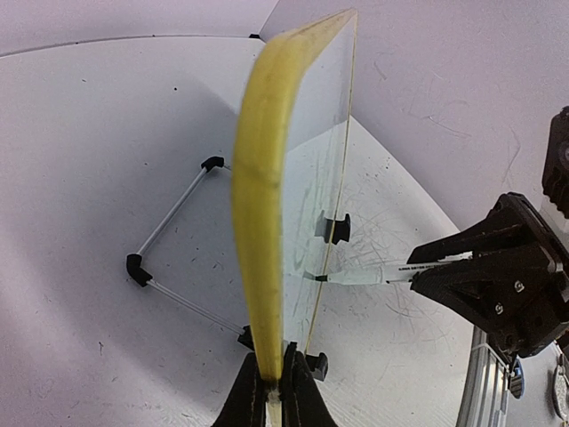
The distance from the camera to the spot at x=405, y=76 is 55.0 cm.
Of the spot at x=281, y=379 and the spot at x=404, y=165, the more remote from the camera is the spot at x=404, y=165.
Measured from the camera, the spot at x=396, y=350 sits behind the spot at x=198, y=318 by 7.4 cm.
